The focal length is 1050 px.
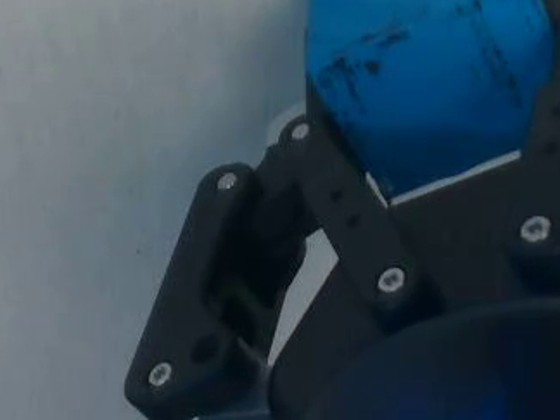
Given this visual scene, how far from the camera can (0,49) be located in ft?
0.88

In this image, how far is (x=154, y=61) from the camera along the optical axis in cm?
27.0

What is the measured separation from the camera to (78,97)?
27.8cm

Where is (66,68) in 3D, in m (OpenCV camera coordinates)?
(-0.055, -0.037, 0.272)

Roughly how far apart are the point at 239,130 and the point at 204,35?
0.03 metres

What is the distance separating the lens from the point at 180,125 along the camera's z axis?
0.28 meters

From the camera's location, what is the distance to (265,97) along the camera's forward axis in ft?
0.91

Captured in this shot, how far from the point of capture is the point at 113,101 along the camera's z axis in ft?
0.91

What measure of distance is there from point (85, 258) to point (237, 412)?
15.7cm

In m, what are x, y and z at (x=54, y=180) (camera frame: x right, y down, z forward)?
(-0.062, -0.008, 0.294)

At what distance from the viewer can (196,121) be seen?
281 mm

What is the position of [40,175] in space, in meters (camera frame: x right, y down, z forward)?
(-0.066, -0.010, 0.293)

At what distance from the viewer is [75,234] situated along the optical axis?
0.31m

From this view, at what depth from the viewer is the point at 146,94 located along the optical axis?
0.907ft
